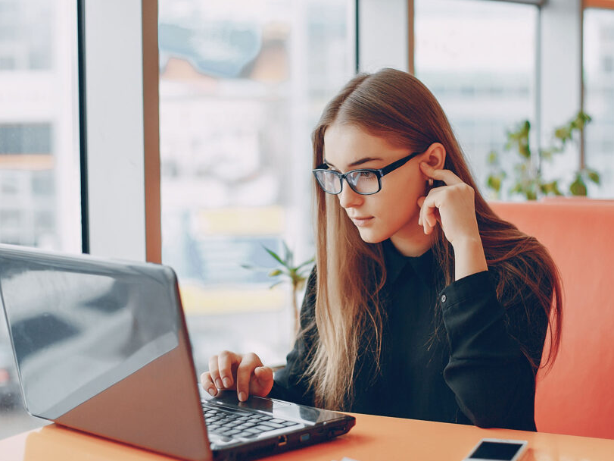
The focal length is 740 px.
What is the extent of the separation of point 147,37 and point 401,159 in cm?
115

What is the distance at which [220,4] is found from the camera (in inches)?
113

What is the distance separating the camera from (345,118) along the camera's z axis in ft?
4.62

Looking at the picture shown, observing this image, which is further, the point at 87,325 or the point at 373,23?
the point at 373,23

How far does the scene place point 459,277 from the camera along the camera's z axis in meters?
1.24

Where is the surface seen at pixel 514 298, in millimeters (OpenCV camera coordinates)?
(373, 122, 1325)

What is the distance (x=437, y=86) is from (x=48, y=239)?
1.98m

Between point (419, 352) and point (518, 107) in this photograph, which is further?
point (518, 107)

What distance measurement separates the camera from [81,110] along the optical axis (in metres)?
2.34

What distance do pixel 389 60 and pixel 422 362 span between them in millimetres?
2086

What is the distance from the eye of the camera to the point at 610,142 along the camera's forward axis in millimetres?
4211

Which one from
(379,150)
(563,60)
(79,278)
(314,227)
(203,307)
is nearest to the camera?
(79,278)

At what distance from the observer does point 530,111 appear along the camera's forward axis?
403cm

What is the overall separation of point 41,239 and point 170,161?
66 centimetres

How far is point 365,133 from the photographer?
1.37 metres

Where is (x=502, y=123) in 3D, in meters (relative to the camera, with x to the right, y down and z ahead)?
(1.02, -0.56, 3.83)

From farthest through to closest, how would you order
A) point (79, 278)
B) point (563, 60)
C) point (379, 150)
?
1. point (563, 60)
2. point (379, 150)
3. point (79, 278)

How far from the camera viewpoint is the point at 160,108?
91.6 inches

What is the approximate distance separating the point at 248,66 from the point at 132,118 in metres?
0.91

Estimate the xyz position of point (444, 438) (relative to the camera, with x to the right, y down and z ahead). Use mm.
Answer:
(183, 277, 985)

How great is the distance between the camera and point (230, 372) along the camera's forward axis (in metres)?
1.18

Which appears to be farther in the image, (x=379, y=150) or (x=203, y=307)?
(x=203, y=307)

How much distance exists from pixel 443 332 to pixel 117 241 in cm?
124
